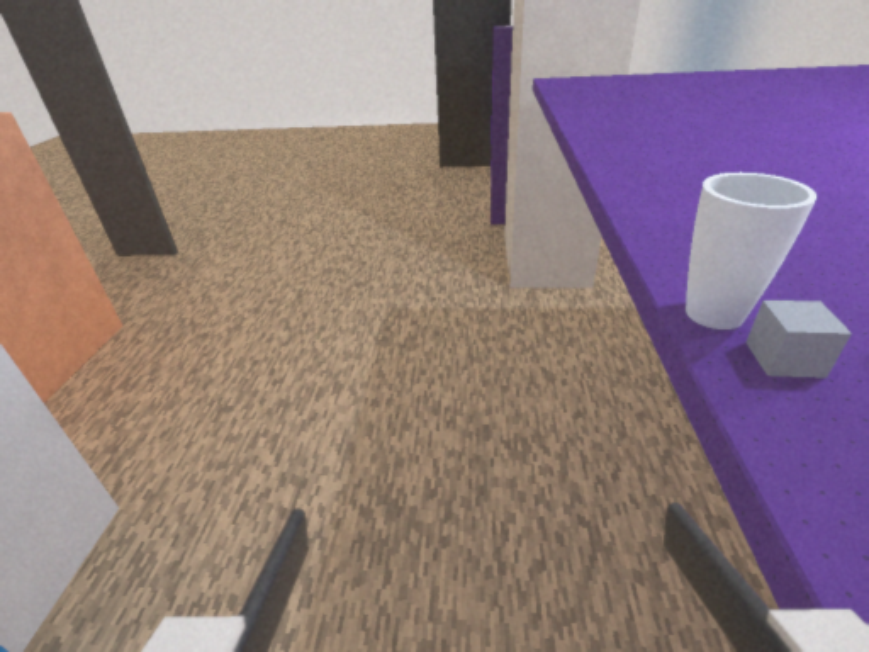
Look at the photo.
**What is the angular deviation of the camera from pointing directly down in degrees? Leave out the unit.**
54

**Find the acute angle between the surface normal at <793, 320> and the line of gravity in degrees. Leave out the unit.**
1

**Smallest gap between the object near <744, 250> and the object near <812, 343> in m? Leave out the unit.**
0.010

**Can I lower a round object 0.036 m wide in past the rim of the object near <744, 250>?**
Yes.

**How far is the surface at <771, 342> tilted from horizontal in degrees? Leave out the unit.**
90

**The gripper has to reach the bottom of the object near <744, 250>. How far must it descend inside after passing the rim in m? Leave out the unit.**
0.091

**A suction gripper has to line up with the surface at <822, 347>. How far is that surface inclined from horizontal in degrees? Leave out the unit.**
90

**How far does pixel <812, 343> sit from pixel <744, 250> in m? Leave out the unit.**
0.068

